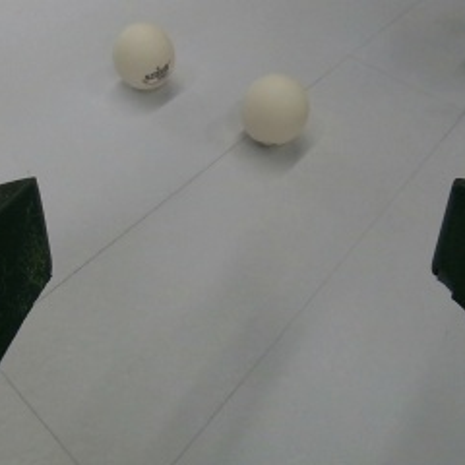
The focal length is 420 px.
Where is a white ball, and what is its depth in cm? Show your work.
Position in the image: (144, 53)
Edge pixels: (113, 56), (173, 56)
Span in the image = 173 − 113 = 60 px
Real span ≈ 3.7 cm
Distance from the camera = focal length × real span ÷ span in the image = 420 × 3.7 ÷ 60 = 25.9 cm
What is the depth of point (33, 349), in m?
0.175
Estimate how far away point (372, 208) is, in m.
0.230
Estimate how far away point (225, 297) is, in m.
0.194
